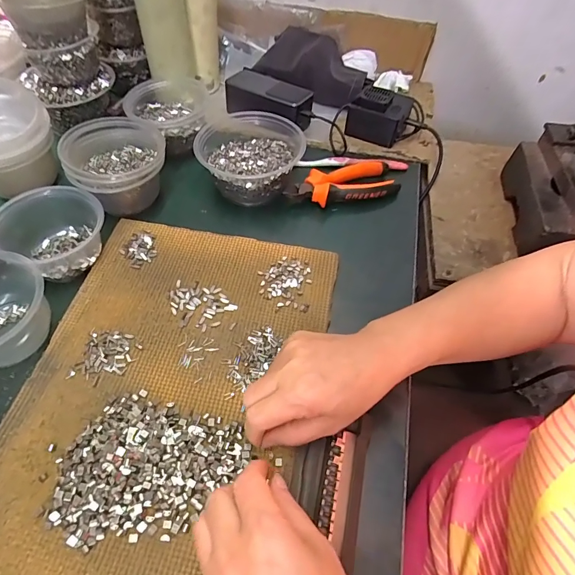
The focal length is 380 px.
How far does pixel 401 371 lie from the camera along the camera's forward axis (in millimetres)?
300

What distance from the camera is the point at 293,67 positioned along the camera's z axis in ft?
2.027

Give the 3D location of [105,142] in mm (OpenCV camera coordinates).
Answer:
(-231, -181, 484)

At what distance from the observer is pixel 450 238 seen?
0.510m

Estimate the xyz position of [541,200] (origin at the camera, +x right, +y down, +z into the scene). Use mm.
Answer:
(295, -99, 475)

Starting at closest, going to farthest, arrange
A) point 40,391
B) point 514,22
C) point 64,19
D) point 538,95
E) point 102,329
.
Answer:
1. point 40,391
2. point 102,329
3. point 64,19
4. point 514,22
5. point 538,95

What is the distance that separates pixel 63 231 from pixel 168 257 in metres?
0.137

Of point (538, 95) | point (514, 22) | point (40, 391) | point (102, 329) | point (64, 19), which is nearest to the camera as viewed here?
point (40, 391)

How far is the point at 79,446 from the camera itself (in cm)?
30.0

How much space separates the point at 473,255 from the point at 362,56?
1.263ft

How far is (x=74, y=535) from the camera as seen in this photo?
10.37 inches

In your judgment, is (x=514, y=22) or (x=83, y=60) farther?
(x=514, y=22)

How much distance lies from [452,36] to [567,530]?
66.5 centimetres

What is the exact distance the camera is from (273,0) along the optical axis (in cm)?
67.9

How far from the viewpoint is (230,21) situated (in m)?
0.689

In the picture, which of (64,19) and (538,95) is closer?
(64,19)

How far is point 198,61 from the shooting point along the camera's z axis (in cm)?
61.1

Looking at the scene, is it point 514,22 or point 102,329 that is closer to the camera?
point 102,329

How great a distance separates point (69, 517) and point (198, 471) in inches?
3.87

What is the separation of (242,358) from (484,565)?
247 mm

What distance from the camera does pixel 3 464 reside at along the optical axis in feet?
0.963

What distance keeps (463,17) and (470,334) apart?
0.525 metres

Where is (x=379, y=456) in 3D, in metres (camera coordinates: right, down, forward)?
(0.078, 0.146, 0.326)
